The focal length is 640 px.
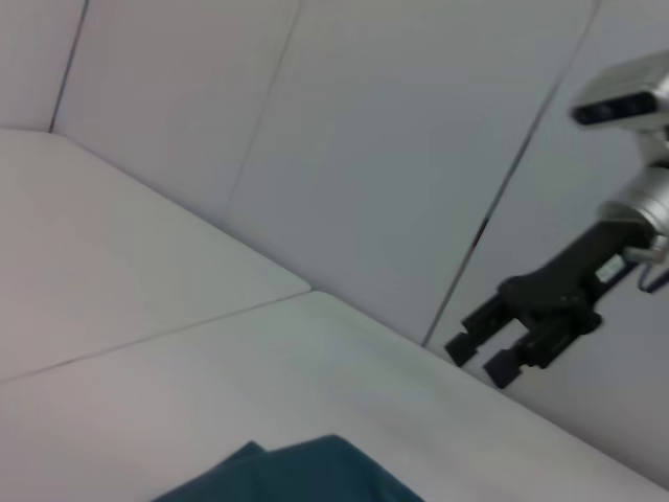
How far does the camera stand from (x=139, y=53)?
1014 millimetres

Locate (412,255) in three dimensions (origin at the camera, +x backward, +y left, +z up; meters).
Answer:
(-0.864, -0.115, -0.001)

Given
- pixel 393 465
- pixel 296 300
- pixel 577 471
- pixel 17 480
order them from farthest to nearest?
pixel 296 300
pixel 577 471
pixel 393 465
pixel 17 480

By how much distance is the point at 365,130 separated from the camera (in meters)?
0.871

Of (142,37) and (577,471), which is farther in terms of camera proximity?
(142,37)

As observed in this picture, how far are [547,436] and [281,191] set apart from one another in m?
0.484

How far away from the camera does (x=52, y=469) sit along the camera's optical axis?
16.39 inches

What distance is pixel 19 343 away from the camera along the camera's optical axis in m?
0.526

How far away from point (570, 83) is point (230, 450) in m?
0.567

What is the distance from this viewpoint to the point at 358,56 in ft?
2.834

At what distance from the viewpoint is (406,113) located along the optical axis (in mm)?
844

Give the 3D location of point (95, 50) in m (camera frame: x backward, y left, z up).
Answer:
(-1.049, 0.378, 0.333)

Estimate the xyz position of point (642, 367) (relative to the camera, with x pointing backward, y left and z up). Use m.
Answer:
(-0.753, -0.368, -0.132)

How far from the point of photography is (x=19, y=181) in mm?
853

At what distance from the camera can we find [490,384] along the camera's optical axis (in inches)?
32.65

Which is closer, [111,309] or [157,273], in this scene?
[111,309]

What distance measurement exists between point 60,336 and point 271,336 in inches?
9.25

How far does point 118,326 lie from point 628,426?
59.5 centimetres

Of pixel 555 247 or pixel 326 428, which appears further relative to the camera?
pixel 555 247

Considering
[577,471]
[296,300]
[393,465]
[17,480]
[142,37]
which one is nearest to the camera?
[17,480]

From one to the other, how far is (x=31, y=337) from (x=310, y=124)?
1.629 feet

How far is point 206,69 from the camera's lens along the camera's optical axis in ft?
3.169

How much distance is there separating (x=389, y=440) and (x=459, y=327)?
278 mm
